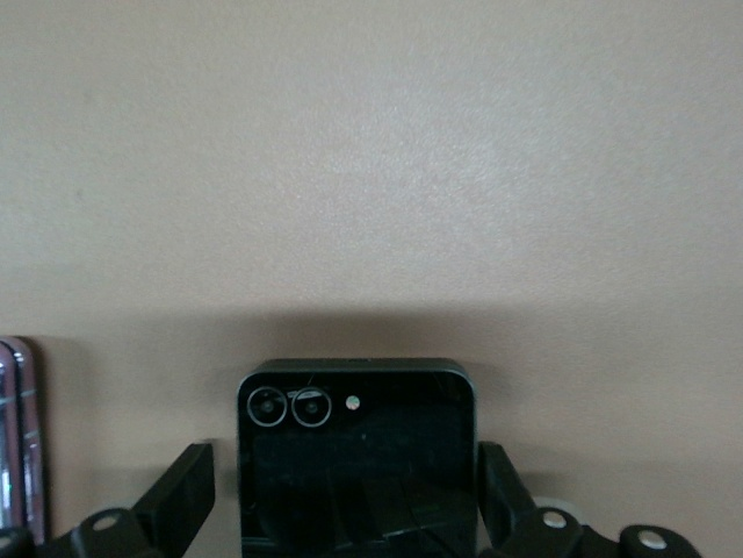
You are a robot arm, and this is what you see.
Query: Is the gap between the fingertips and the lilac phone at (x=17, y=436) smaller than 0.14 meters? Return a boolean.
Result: true
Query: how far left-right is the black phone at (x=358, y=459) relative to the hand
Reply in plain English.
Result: The lateral move that lines the hand up with the black phone at (x=358, y=459) is 0.005 meters to the right.
